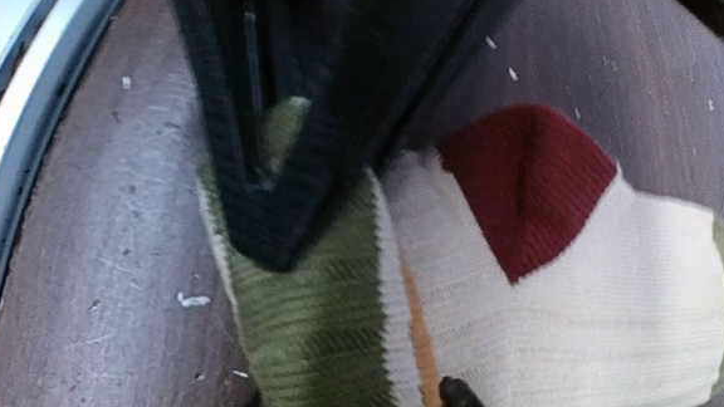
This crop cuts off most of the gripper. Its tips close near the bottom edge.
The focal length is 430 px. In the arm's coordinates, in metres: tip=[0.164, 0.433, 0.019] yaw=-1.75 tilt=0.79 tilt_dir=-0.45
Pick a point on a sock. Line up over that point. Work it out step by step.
Sock: at (585, 300)
Going straight down, the gripper lands at: (361, 402)
Offset right in the image: about 0.079 m
Offset up in the image: about 0.022 m
Image right, in the arm's axes = (cos(yaw), sin(yaw)) = (cos(-1.75), sin(-1.75)) = (-0.178, -0.984)
Image up, in the arm's axes = (-sin(yaw), cos(yaw)) = (0.984, -0.178)
Move = offset right * image right + offset up * image up = 0.079 * (-0.178, -0.984) + 0.022 * (0.984, -0.178) = (0.008, -0.082) m
Goal = tip + move = (0.164, 0.433) + (0.008, -0.082) = (0.172, 0.351) m
Distance to move = sqrt(0.008^2 + (-0.082)^2) = 0.082 m
Already lined up (within 0.02 m)? 0.082 >= 0.02, so no
